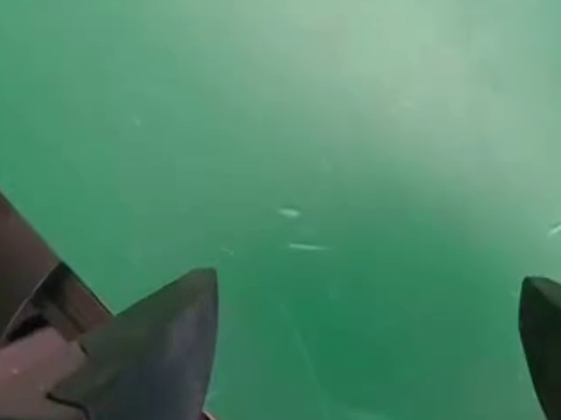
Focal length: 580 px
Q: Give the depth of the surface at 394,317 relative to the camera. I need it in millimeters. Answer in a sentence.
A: In camera coordinates, the surface at 394,317 has a depth of 180 millimeters.
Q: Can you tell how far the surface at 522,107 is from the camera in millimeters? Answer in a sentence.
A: The depth of the surface at 522,107 is 170 millimeters.
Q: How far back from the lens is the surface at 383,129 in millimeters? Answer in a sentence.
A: From the lens, the surface at 383,129 is about 179 millimeters away.
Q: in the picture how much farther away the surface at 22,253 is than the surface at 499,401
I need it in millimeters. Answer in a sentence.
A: The additional distance from the camera to the surface at 22,253, beyond the surface at 499,401, is 32 millimeters.
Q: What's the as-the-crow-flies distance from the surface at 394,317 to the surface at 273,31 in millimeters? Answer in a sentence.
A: Going straight from the surface at 394,317 to the surface at 273,31 covers 99 millimeters.
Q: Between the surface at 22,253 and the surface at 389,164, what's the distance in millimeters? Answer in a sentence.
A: The 3D distance between the surface at 22,253 and the surface at 389,164 comes to 129 millimeters.
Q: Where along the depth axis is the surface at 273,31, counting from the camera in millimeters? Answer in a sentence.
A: The camera sees the surface at 273,31 at a depth of 185 millimeters.
